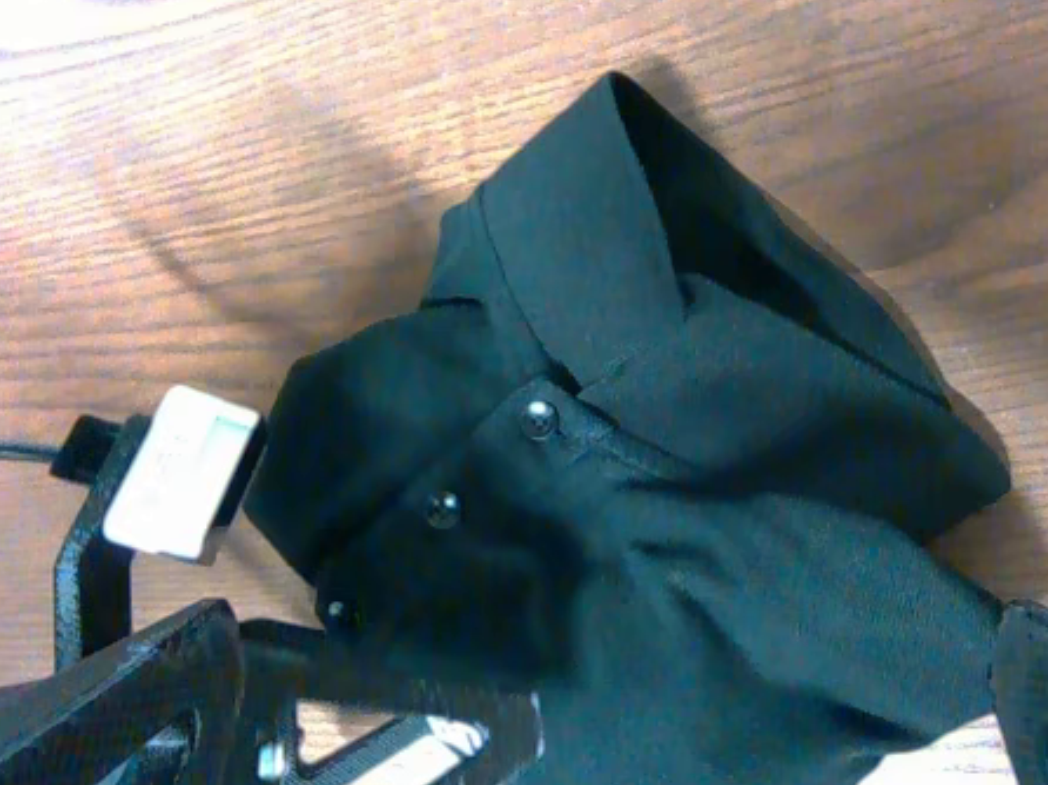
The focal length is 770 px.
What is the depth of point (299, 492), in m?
0.25
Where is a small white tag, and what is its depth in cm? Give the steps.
Pixel: (158, 520)
Edge pixels: (147, 552), (211, 397)
Span in pixels = √((211 − 147)² + (552 − 397)²) = 168 px
Physical span ≈ 4.2 cm
Depth = focal length × physical span ÷ span in pixels = 770 × 4.2 ÷ 168 = 19.2 cm
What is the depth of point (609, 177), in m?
0.23
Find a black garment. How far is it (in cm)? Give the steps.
Pixel: (663, 567)
Edge pixels: (427, 289), (893, 748)
Span in pixels = √((893 − 427)² + (748 − 289)²) = 654 px
Physical span ≈ 21.1 cm
Depth = focal length × physical span ÷ span in pixels = 770 × 21.1 ÷ 654 = 24.8 cm
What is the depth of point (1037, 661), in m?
0.08
